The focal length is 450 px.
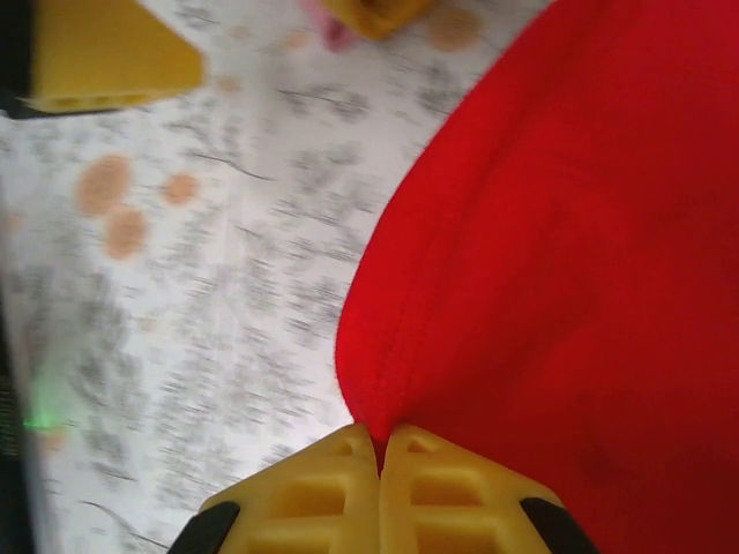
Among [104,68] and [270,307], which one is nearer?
[104,68]

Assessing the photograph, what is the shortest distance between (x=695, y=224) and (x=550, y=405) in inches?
3.31

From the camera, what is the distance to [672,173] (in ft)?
0.550

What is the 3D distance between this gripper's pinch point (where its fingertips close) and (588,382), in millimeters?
93

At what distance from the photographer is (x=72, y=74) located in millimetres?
148

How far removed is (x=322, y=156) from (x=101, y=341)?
14.4cm

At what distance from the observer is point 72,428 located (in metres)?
0.212

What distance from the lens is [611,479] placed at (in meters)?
0.142

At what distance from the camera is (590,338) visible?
0.157 meters

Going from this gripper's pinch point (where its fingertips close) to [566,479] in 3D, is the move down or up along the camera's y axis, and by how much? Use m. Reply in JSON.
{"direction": "down", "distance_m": 0.030}

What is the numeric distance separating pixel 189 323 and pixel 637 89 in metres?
0.220

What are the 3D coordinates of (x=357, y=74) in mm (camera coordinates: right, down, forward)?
(-8, -105, 234)

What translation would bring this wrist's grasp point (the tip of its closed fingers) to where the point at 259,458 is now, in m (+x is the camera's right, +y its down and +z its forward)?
(-0.048, 0.039, 0.090)

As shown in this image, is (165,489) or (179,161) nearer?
(165,489)

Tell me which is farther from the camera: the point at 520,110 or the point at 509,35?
the point at 509,35

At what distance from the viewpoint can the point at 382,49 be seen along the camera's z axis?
23.5 centimetres

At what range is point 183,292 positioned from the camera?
220 millimetres

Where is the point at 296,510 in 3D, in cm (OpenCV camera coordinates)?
(-1.2, 3.7, 7.1)

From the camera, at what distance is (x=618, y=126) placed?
6.99 inches

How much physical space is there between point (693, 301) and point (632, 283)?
20mm

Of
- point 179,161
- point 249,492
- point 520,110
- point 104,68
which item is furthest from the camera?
point 179,161

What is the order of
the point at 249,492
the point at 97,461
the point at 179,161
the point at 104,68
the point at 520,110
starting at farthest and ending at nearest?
the point at 179,161 > the point at 97,461 > the point at 520,110 > the point at 104,68 > the point at 249,492

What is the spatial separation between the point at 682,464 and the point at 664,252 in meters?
0.071

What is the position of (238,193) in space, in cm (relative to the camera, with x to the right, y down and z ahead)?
(-6.9, -4.3, 23.0)

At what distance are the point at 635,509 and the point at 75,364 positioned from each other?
0.247 m

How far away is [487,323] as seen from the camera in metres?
0.153

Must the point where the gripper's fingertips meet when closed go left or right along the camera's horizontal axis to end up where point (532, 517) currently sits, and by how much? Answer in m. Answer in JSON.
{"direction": "right", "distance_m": 0.020}
